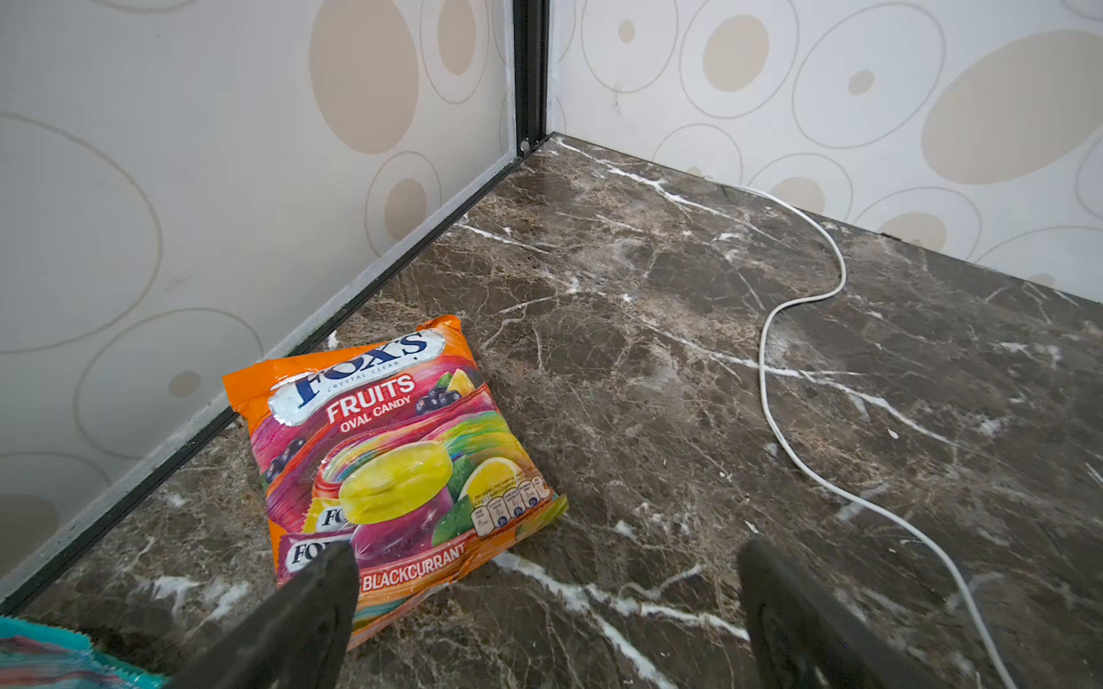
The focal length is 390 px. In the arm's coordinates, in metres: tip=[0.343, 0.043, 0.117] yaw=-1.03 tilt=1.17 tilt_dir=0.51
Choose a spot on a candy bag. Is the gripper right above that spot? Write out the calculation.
Candy bag: at (382, 454)
Going straight down, the gripper lands at: (527, 627)
Gap right in the image ~ -0.074 m
Gap up in the image ~ 0.064 m
Image right, in the arm's axes = (cos(yaw), sin(yaw)) = (cos(-1.03), sin(-1.03)) = (0.515, -0.857)
Image up, in the arm's axes = (-sin(yaw), cos(yaw)) = (0.857, 0.515)
Move = gap right * image right + gap up * image up = -0.074 * (0.515, -0.857) + 0.064 * (0.857, 0.515) = (0.017, 0.096) m
New position = tip + move = (0.343, 0.043) + (0.017, 0.096) = (0.360, 0.139) m
Length of the move = sqrt(0.017**2 + 0.096**2) = 0.097 m
Lined up (within 0.02 m)? 0.097 >= 0.02, so no
